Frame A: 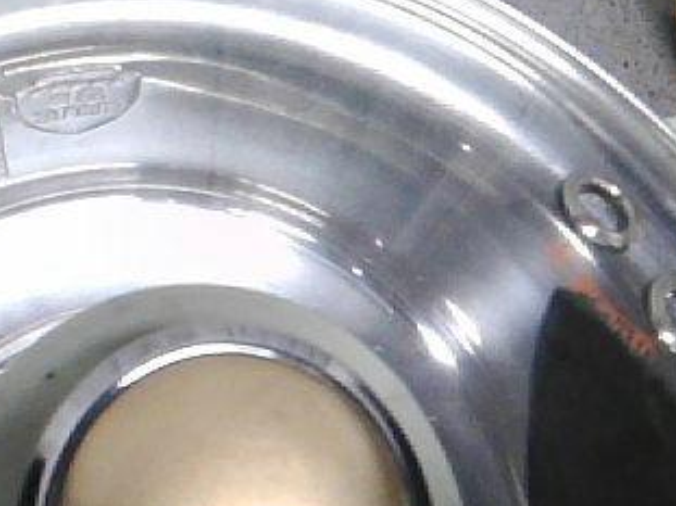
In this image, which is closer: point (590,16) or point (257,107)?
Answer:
point (257,107)
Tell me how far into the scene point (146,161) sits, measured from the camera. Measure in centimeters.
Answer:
22.9 cm
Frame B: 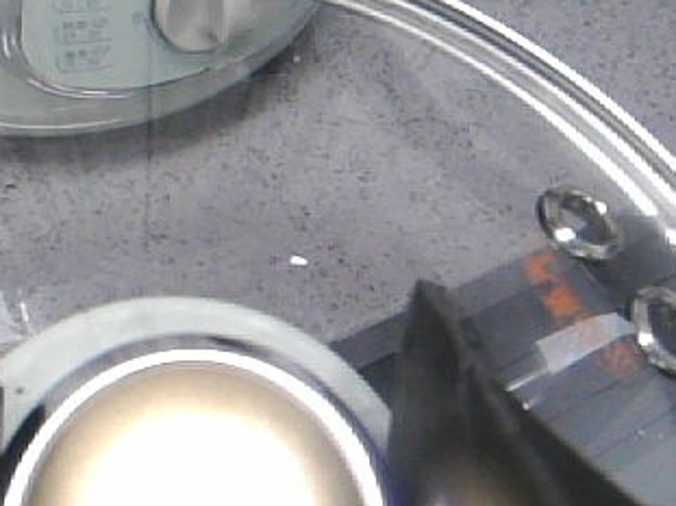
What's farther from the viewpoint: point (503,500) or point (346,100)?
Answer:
point (346,100)
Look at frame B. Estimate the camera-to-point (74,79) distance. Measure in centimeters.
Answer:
31.5 cm
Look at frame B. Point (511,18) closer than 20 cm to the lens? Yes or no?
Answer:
no
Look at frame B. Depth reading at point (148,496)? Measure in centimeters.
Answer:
10.5 cm
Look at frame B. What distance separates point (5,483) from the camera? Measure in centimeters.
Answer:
10.4 cm
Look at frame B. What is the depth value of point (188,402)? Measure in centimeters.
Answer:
11.0 cm
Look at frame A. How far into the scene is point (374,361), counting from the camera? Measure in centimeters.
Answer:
13.6 cm
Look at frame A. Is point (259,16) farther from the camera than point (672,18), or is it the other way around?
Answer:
point (672,18)
